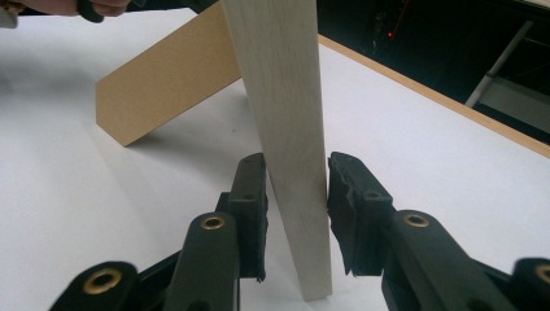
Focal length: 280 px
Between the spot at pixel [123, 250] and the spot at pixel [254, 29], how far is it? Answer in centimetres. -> 17.3 cm
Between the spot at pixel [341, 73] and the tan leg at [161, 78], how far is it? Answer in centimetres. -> 30.6 cm
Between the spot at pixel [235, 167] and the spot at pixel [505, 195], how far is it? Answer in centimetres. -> 28.1 cm
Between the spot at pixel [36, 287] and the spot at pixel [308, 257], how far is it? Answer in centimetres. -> 15.3 cm
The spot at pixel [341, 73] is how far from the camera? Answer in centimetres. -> 44.9 cm
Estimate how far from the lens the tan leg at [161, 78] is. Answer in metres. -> 0.225 m
